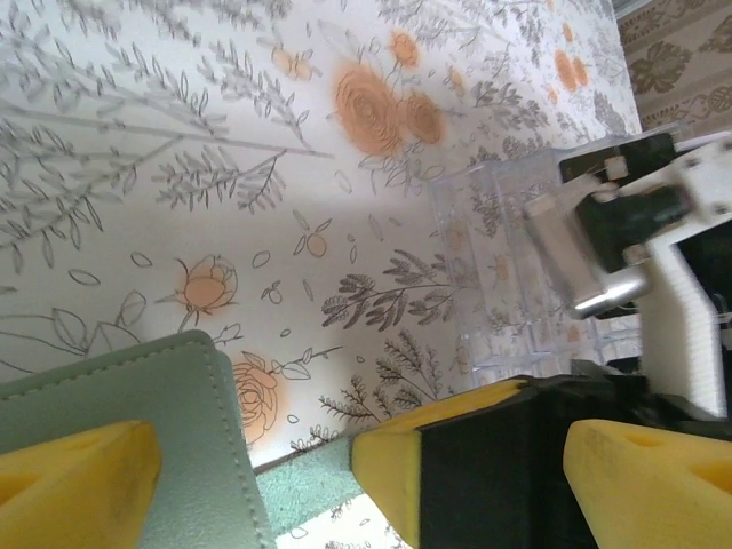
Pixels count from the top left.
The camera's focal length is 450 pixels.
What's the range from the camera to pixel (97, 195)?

about 12.6 centimetres

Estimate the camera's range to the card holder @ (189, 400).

about 11.0 centimetres

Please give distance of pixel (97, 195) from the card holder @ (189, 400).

about 6.6 centimetres

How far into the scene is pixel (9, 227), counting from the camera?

about 11.1 centimetres

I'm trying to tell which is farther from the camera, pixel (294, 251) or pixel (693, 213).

pixel (294, 251)

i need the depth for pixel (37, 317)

about 11.2 centimetres

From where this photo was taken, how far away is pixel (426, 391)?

about 20.2 centimetres

